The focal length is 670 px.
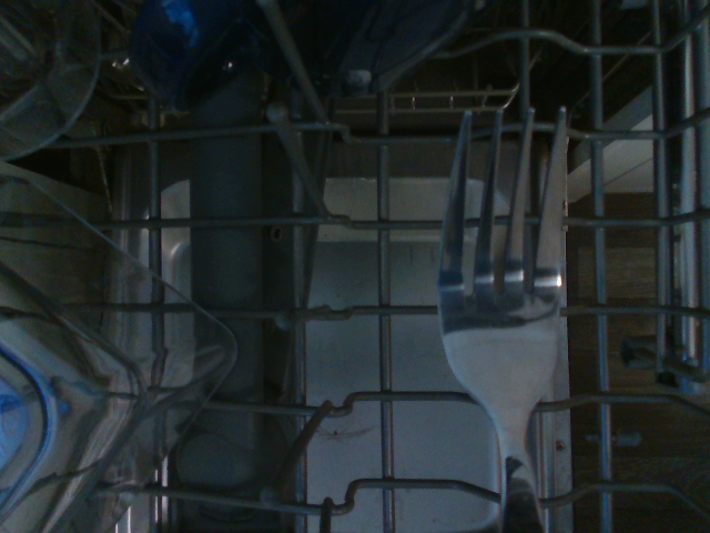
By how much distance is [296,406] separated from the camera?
0.228 meters

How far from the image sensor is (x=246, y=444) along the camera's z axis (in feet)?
0.804

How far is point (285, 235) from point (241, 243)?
0.028 meters

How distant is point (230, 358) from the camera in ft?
0.782

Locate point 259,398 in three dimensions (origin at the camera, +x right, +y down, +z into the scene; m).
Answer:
(-0.035, 0.050, 0.246)

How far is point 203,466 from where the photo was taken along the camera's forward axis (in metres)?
0.245

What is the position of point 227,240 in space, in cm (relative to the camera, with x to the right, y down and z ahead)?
(-4.6, -0.7, 24.1)

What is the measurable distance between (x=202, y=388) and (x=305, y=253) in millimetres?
60

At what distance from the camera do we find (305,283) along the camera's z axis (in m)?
0.241

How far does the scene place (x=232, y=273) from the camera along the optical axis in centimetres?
24.1

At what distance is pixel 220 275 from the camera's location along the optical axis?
24.2cm

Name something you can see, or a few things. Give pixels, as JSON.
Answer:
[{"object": "fork", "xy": [501, 344]}]

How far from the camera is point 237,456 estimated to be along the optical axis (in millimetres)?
244

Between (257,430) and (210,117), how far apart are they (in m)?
0.114
